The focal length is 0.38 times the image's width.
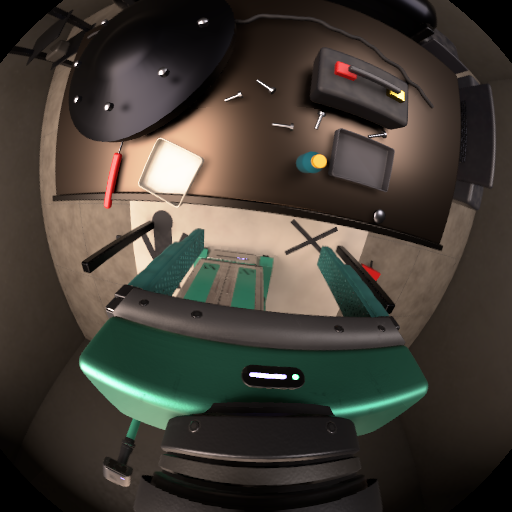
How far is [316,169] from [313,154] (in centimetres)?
3.3

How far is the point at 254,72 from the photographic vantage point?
340mm

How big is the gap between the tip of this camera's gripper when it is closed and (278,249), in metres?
1.175

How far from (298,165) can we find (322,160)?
0.105 metres

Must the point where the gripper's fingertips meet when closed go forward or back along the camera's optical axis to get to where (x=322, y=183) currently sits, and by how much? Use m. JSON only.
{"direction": "forward", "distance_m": 0.258}

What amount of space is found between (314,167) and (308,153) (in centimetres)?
3.6

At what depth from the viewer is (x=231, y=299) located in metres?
0.833

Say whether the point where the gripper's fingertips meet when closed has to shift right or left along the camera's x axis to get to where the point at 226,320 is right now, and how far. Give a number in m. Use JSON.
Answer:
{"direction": "left", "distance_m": 0.019}

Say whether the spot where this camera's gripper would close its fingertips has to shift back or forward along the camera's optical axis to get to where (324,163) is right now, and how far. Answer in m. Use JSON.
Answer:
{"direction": "forward", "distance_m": 0.121}

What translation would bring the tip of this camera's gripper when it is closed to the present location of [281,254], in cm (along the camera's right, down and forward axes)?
(17.7, -0.1, 118.0)

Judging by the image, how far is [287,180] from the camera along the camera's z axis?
46.8 centimetres

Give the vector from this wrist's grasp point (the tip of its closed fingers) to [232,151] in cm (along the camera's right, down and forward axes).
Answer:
(-6.7, -25.6, 23.1)

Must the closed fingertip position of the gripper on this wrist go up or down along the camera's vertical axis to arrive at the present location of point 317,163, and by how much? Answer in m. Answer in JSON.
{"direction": "up", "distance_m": 0.168}

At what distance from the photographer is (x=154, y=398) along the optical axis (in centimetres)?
3.7

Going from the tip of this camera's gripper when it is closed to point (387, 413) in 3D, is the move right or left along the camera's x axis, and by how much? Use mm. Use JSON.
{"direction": "right", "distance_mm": 40}

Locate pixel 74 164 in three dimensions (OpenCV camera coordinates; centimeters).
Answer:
(-66.4, -33.5, 42.3)

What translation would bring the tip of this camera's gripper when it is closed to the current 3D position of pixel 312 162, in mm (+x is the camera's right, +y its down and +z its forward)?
(103, -173, 128)

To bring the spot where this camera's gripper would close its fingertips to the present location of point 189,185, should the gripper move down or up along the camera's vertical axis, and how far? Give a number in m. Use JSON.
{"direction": "up", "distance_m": 0.172}

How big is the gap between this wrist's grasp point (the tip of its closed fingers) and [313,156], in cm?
25.2

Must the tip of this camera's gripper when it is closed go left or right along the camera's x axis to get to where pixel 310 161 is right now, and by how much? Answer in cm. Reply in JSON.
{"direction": "right", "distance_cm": 10.5}
